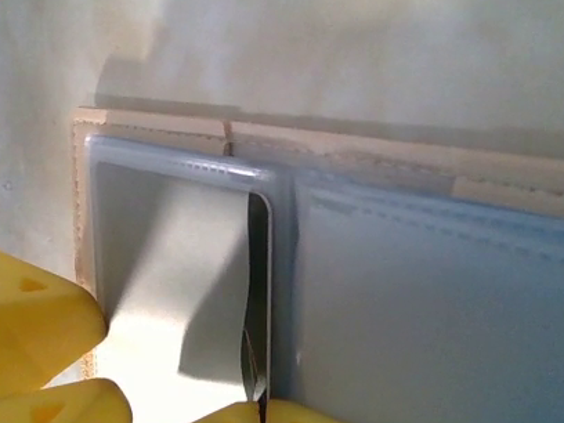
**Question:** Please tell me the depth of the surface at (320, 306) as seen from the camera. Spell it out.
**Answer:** nine centimetres

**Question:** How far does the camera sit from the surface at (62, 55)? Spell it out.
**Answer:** fourteen centimetres

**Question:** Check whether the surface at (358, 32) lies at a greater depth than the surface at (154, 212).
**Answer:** no

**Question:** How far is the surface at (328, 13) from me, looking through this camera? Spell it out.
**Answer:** eight centimetres

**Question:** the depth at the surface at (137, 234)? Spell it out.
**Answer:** twelve centimetres

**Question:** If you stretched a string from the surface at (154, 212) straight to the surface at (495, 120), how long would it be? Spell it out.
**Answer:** seven centimetres

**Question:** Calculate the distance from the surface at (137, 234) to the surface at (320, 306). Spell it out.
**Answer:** five centimetres

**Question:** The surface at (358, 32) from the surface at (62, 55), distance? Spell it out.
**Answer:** nine centimetres

